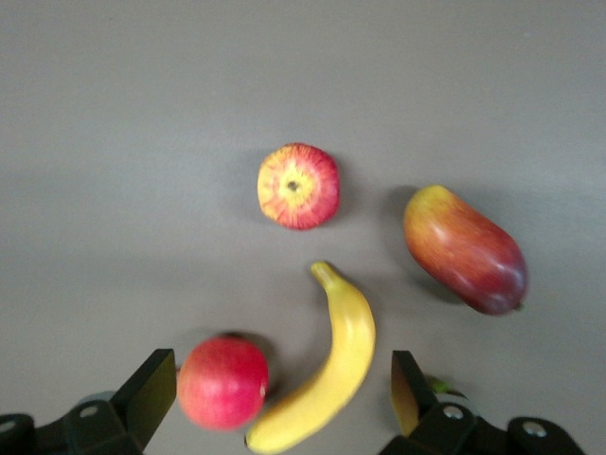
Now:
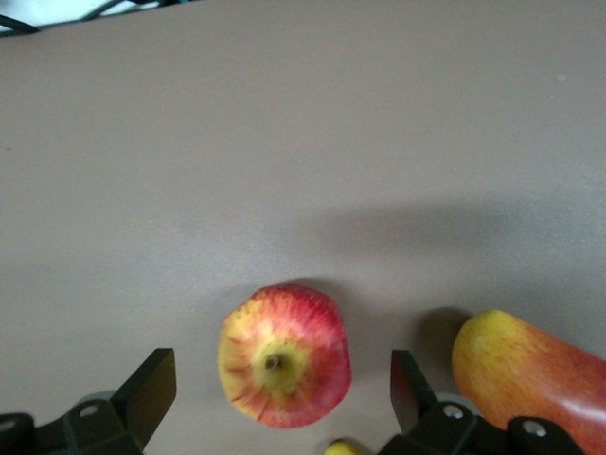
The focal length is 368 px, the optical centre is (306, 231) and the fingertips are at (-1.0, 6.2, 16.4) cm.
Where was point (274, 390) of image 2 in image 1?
[290, 201]
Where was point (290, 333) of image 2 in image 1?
[306, 168]
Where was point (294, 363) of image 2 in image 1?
[305, 187]
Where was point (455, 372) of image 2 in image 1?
[404, 219]
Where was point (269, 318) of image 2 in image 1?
[294, 157]
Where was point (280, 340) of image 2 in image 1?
[299, 172]
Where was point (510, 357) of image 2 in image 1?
[438, 209]
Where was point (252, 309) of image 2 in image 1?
[284, 151]
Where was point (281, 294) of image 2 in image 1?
[304, 145]
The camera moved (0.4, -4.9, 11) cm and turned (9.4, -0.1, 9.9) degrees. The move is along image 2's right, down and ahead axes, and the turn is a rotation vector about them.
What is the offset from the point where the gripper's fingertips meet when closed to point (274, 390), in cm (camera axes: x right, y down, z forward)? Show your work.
Same point in image 1: (290, 201)
Lens distortion: small
Without the rotation = (290, 201) rotated by (-9.4, 0.1, -9.9) degrees = (291, 264)
Parallax in y = 264 - 390 = -126 px
Pixels from centre = 264 - 231 = 33 px
Depth = (focal length × move down - pixels from centre × move ahead) / parallax = (368 × (-4.9) - 33 × 11) / (-126) = (-1803.2 - 363) / (-126) = -2166.2 / (-126) = 17.2 cm
Right of the camera = (x - centre x) × depth / focal length = (274 - 306) × 17.2 / 368 = -1.5 cm
Down from the camera = (y - centre y) × depth / focal length = (390 - 231) × 17.2 / 368 = 7.4 cm
Offset = (right, down, depth) - fingertips = (-1.5, 7.4, 17.2) - (-1.0, 6.2, 16.4) = (-0.5, 1.2, 0.8) cm
Would closing now pinch that exact spot? maybe
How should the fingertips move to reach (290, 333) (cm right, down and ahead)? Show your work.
Same point in image 1: (306, 168)
Lens distortion: small
Without the rotation = (306, 168) rotated by (-9.4, 0.1, -9.9) degrees = (301, 230)
Parallax in y = 230 - 333 = -103 px
Pixels from centre = 230 - 231 = -1 px
Depth = (focal length × move down - pixels from centre × move ahead) / parallax = (368 × (-4.9) - (-1) × 11) / (-103) = (-1803.2 - (-11)) / (-103) = -1792.2 / (-103) = 17.4 cm
Right of the camera = (x - centre x) × depth / focal length = (290 - 306) × 17.4 / 368 = -0.8 cm
Down from the camera = (y - centre y) × depth / focal length = (333 - 231) × 17.4 / 368 = 4.8 cm
Offset = (right, down, depth) - fingertips = (-0.8, 4.8, 17.4) - (-1.0, 6.2, 16.4) = (0.2, -1.4, 1.0) cm
Would closing now pinch that exact spot? maybe
